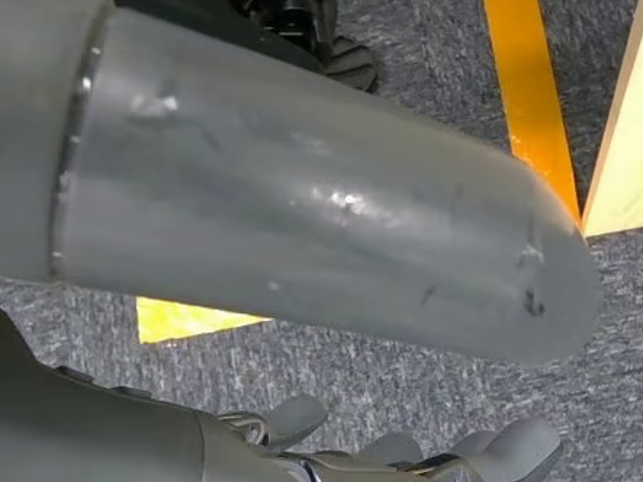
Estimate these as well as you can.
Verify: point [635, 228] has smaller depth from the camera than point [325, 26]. no
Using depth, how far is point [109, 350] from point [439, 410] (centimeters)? 41.6 centimeters
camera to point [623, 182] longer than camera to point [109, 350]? no
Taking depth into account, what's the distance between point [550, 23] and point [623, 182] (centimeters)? 31.3 centimeters
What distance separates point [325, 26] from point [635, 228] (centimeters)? 46.2 centimeters
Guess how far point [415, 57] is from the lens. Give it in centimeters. 79.9 centimeters
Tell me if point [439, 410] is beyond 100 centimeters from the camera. no
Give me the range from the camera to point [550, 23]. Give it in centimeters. 75.5 centimeters
